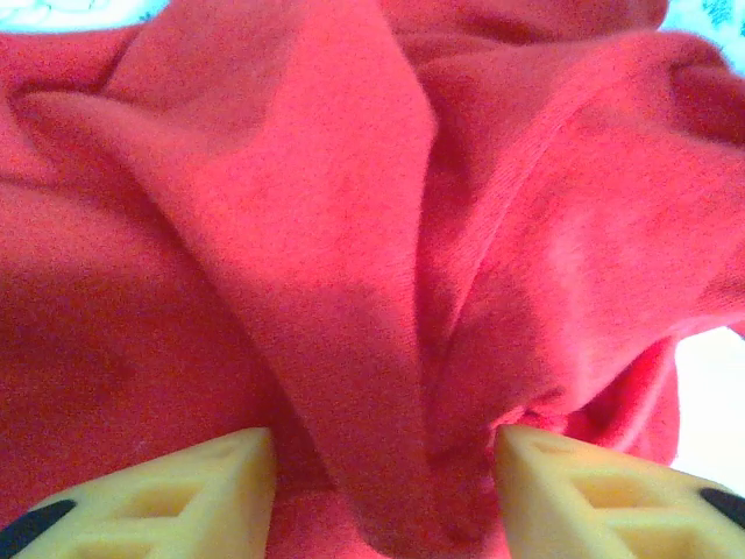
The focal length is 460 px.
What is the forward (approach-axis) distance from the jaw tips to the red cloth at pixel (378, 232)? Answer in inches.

0.5 in along the approach axis.

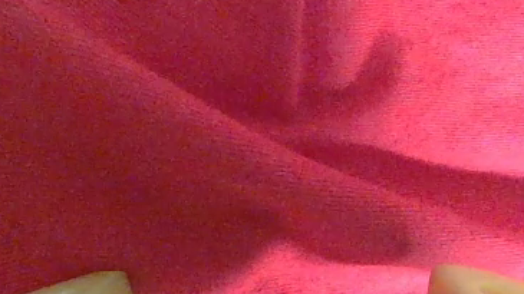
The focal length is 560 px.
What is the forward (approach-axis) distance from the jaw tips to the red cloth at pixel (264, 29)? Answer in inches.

0.9 in along the approach axis.

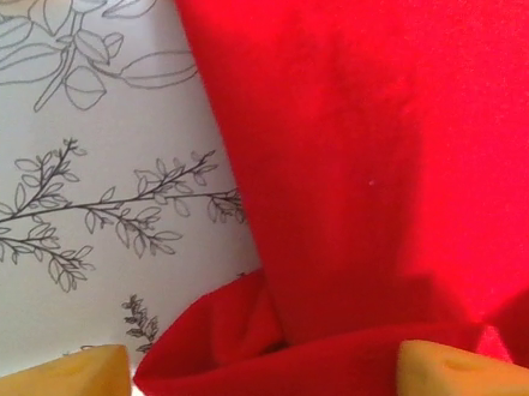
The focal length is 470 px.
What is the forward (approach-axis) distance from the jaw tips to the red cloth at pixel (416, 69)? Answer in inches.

2.2 in along the approach axis.

